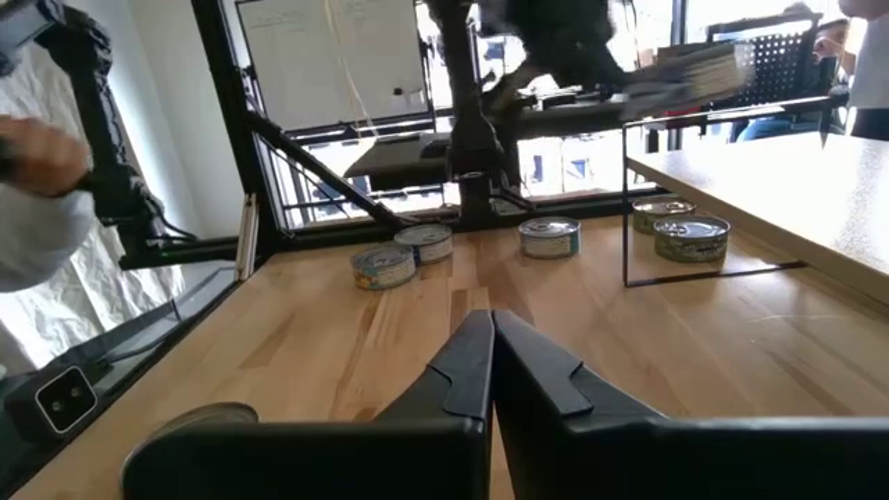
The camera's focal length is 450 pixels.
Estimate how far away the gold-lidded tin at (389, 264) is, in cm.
58.8
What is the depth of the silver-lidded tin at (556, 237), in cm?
60.0
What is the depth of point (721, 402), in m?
0.329
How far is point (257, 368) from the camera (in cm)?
44.4
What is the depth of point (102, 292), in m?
2.147
